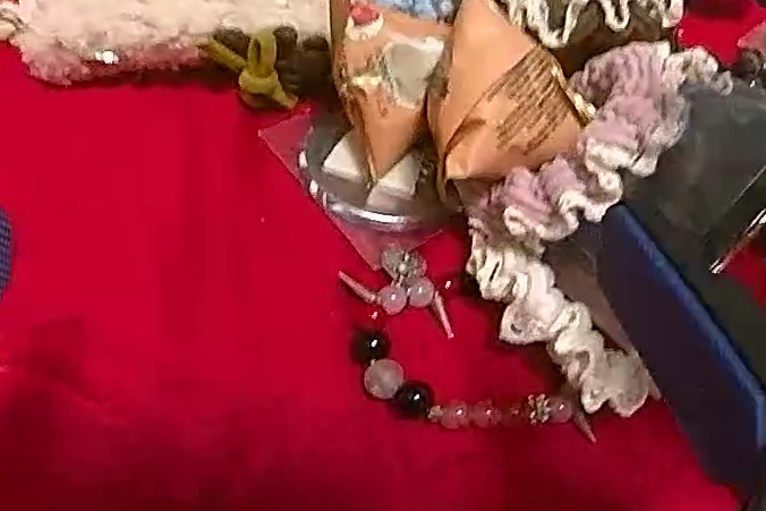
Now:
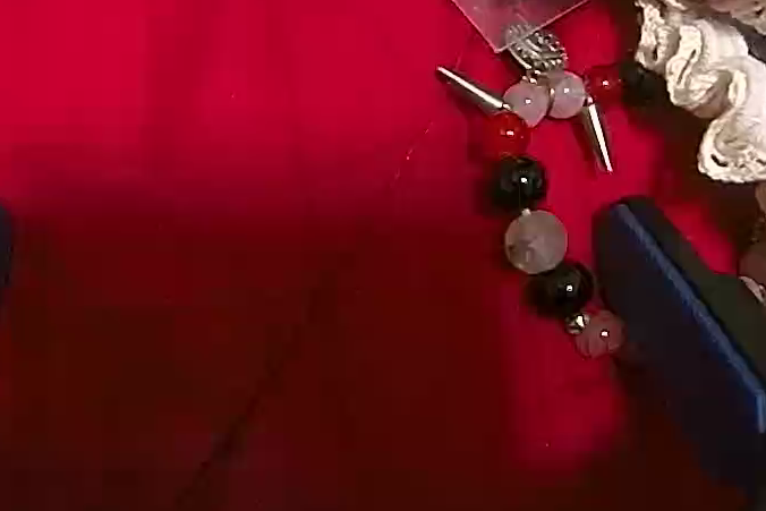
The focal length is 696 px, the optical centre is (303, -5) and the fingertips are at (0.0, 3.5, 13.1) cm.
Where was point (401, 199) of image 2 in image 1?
[313, 363]
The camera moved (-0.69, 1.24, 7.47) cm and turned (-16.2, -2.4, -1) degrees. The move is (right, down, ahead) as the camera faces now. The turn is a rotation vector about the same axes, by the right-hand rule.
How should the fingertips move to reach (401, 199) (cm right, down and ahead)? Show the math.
Same point in image 1: (313, 363)
Lens distortion: large, but it has little effect on this depth
Without the rotation = (313, 363) rotated by (16.2, 2.4, 1) degrees = (336, 139)
Disparity in x = 336 - 401 = -65 px
Pixels from centre = 336 - 303 = 33 px
Depth = (focal length · move right - pixels from centre · move ahead) / disparity = (696 · (-0.69) - 33 · 7.47) / (-65) = (-480.24 - 246.51) / (-65) = -726.75 / (-65) = 11.2 cm
Right of the camera = (x - centre x) · depth / focal length = (401 - 303) · 11.2 / 696 = 1.6 cm
Down from the camera = (y - centre y) · depth / focal length = (199 - (-5)) · 11.2 / 696 = 3.3 cm
Offset = (right, down, depth) - fingertips = (1.6, 3.3, 11.2) - (0.0, 3.5, 13.1) = (1.6, -0.2, -1.9) cm
If I closed now, would that point be between the fingertips? yes
